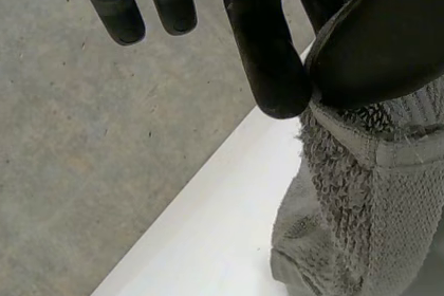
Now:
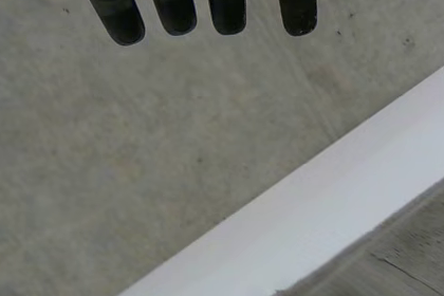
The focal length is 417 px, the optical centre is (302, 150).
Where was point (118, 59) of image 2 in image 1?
[41, 55]
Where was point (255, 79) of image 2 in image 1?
[181, 46]
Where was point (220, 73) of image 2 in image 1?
[146, 48]
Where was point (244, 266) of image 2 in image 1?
[212, 214]
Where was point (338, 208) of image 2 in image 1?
[281, 143]
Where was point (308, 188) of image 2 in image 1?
[254, 134]
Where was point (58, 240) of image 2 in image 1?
[37, 240]
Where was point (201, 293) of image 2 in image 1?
[180, 246]
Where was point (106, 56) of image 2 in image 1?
[28, 57]
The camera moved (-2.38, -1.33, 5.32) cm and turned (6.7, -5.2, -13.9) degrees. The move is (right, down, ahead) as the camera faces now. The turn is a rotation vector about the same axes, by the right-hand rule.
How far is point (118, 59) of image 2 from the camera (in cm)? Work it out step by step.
Match in image 1: (41, 55)
Lens distortion: small
With the camera's turn undone = (41, 55) rotated by (-6.7, 5.2, 13.9) degrees = (119, 57)
Shift in y = 57 − 59 = -2 px, too small to triangulate
Estimated depth ≈ 59.6 cm
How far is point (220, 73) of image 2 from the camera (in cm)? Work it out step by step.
Match in image 1: (146, 48)
Lens distortion: small
With the camera's turn undone = (146, 48) rotated by (-6.7, 5.2, 13.9) degrees = (212, 72)
Shift in x = 212 − 220 = -8 px, too small to triangulate
Estimated depth ≈ 64.4 cm
